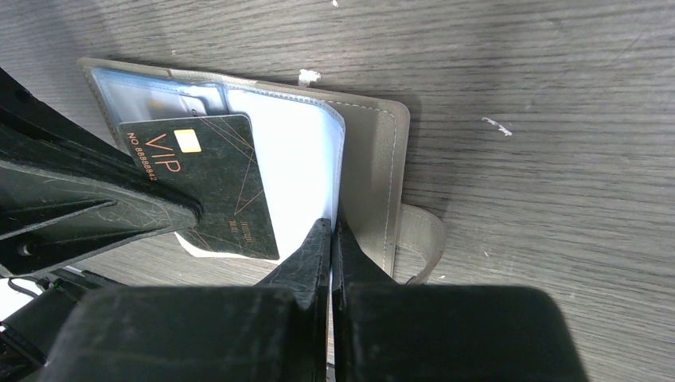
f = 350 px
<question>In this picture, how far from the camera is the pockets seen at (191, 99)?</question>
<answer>143 mm</answer>
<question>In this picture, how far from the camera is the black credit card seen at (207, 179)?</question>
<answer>157 mm</answer>
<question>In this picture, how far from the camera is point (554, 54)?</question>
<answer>88 mm</answer>
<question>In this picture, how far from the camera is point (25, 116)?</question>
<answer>134 mm</answer>
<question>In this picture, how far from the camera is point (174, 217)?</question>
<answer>162 mm</answer>
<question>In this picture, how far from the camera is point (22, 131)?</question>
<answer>135 mm</answer>
